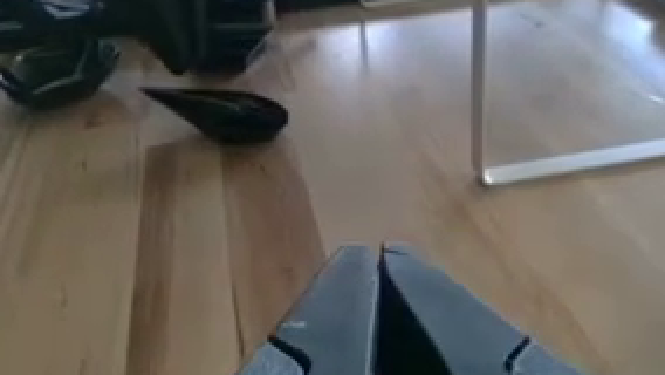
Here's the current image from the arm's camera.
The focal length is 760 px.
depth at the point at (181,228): 15 in
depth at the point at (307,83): 21 in
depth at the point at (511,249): 14 in
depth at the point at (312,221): 15 in
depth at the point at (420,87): 20 in
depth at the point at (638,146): 16 in
